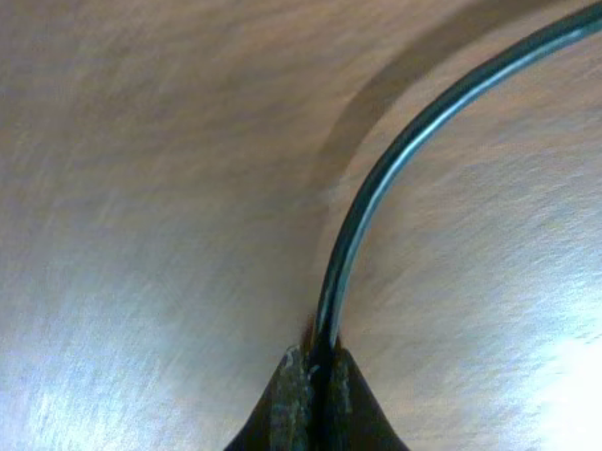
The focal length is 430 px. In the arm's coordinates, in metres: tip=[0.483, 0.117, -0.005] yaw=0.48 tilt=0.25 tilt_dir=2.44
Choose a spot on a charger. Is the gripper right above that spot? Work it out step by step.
Charger: at (389, 153)
Where the gripper would land: (326, 355)
Gap right in the image ≈ 0.012 m
Gap up in the image ≈ 0.048 m
Image right, in the arm's axes = (cos(yaw), sin(yaw)) = (cos(0.48), sin(0.48)) = (0.887, 0.462)
Image up, in the arm's axes = (-sin(yaw), cos(yaw)) = (-0.462, 0.887)
Move = gap right × image right + gap up × image up = 0.012 × (0.887, 0.462) + 0.048 × (-0.462, 0.887) = (-0.012, 0.048) m
Goal = tip + move = (0.483, 0.117) + (-0.012, 0.048) = (0.471, 0.165) m
Distance to move = √((-0.012)² + 0.048²) = 0.049 m
Lined up (within 0.02 m)? 0.049 ≥ 0.02, so no
